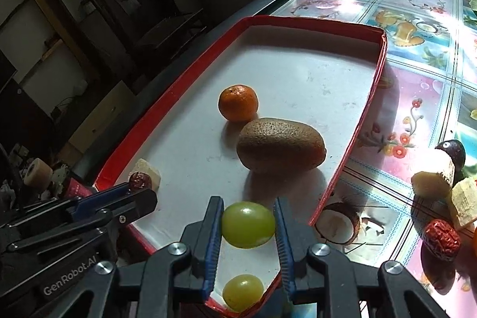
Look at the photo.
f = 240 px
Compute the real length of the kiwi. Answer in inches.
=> 2.4 inches.
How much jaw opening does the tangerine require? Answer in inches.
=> 1.4 inches.
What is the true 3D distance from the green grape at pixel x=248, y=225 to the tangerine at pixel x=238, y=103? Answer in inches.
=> 5.1 inches.
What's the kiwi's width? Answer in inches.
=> 1.6 inches.
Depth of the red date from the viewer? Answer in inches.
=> 4.0 inches.
